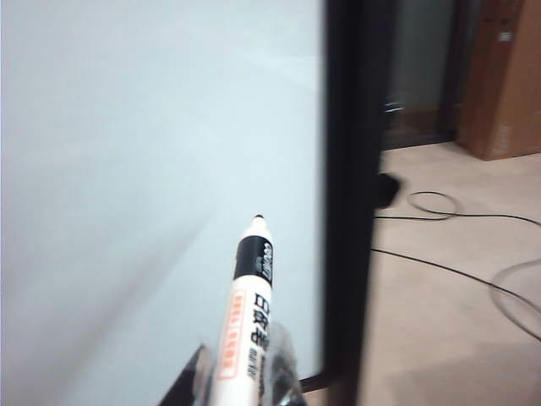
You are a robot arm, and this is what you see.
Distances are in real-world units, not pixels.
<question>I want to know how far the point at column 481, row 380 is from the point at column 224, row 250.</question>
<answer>1.110 m</answer>
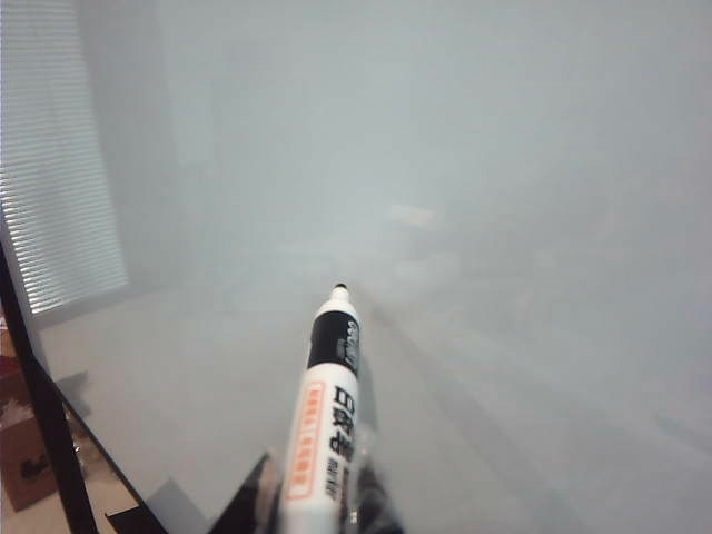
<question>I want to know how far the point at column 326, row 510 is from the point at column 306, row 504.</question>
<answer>0.003 m</answer>
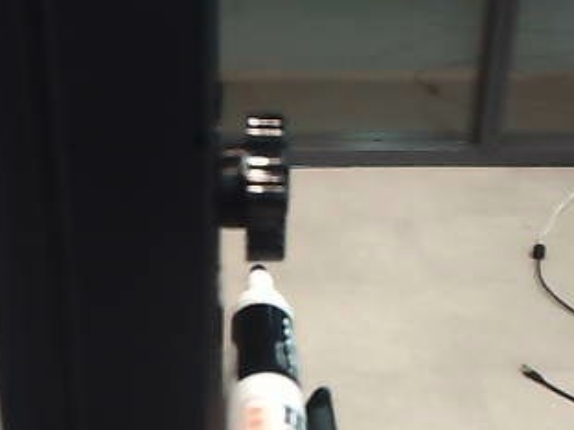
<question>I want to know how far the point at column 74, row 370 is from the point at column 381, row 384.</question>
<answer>1.373 m</answer>
